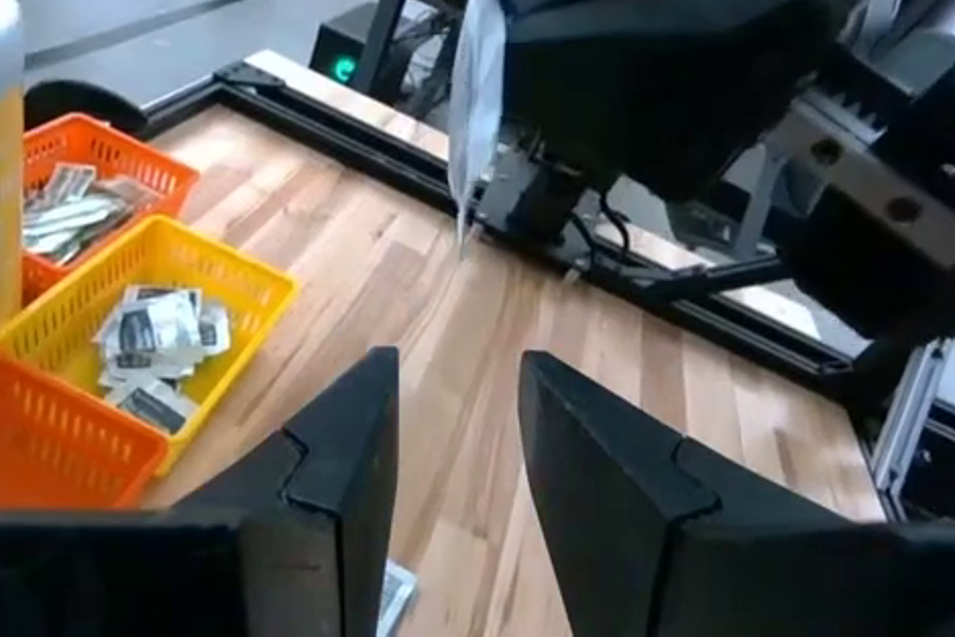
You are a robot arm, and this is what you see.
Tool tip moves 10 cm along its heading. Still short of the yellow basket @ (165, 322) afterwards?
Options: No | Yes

Yes

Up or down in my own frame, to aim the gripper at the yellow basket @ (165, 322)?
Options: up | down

down

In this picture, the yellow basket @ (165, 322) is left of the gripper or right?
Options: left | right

left

